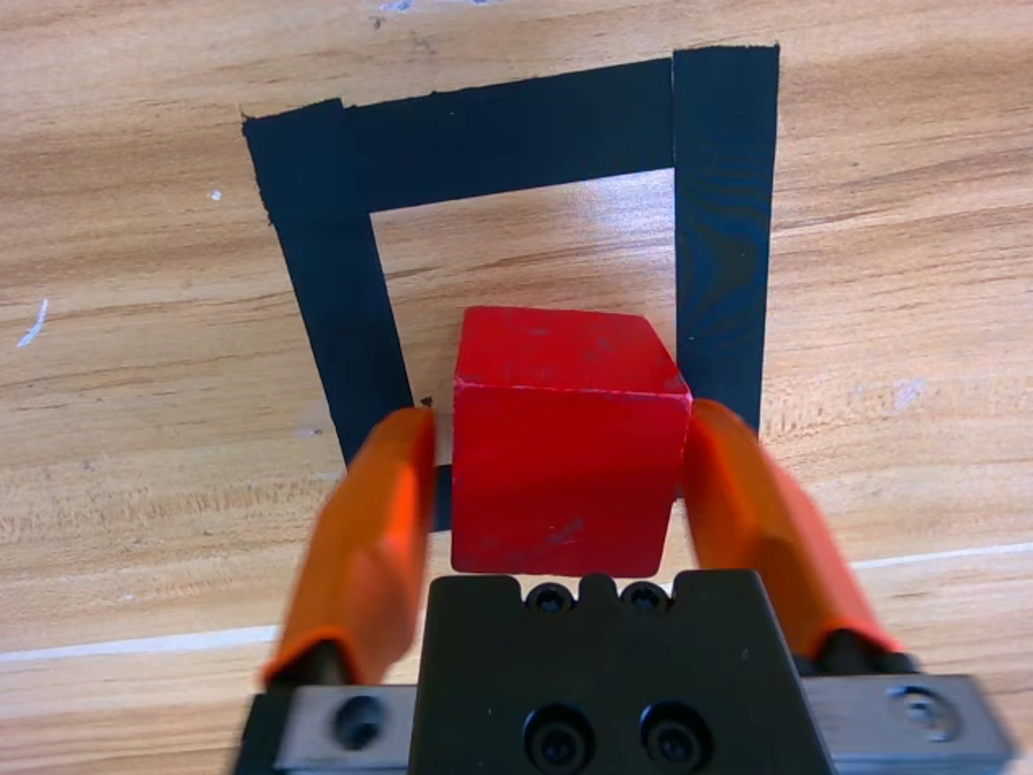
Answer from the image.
Q: Straight-line distance, the red cube @ [565, 454] to the black-taped rectangle @ [533, 136]? Answer in meters. Roughly is fine.
A: around 0.06 m
Q: Any idea how wide the red cube @ [565, 454] is? Answer in meters. Roughly is fine.
A: around 0.04 m
